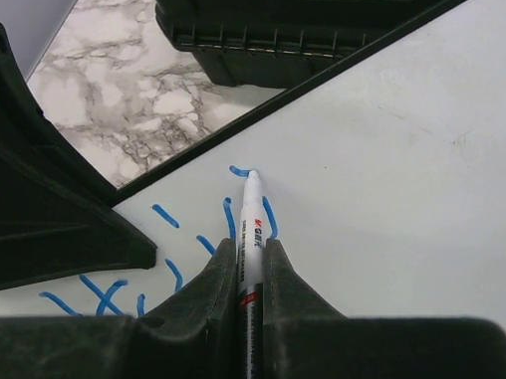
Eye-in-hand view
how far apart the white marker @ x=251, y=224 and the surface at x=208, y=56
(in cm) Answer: 32.9 centimetres.
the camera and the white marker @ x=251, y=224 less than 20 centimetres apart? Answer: Yes.
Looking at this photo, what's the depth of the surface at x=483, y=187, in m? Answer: 0.207 metres.
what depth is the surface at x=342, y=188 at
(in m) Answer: 0.197 metres.
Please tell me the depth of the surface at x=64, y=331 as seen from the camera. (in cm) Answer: 3.6 centimetres.
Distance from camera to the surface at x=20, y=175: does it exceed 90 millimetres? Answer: Yes.
